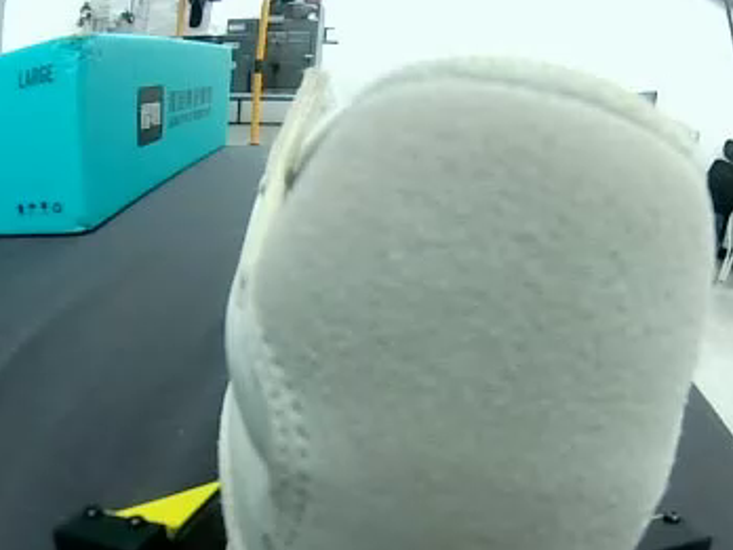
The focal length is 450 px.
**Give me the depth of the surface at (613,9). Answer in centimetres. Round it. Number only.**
247

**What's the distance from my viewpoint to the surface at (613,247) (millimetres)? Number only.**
42

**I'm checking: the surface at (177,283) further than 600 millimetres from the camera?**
No.

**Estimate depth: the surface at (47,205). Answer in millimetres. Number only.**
284

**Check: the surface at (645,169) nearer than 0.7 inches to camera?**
No.

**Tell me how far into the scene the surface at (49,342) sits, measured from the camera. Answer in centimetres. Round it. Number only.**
18

